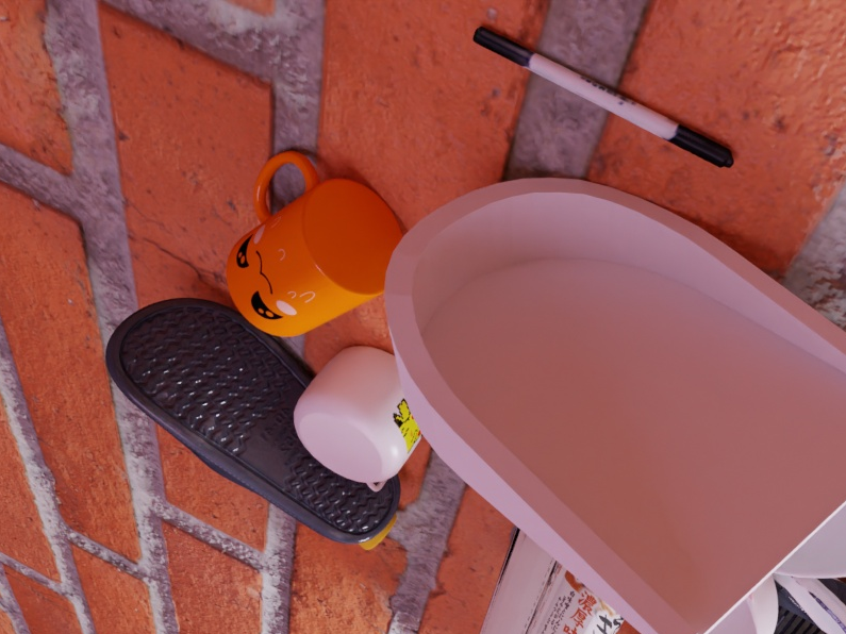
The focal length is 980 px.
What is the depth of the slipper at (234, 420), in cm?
80.8
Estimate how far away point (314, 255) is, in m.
0.604
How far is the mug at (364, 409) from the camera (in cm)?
75.9
